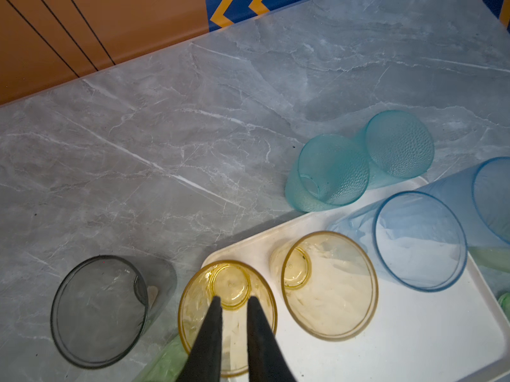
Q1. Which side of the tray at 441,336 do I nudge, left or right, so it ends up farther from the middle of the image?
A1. left

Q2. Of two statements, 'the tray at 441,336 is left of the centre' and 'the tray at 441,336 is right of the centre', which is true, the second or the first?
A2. the second

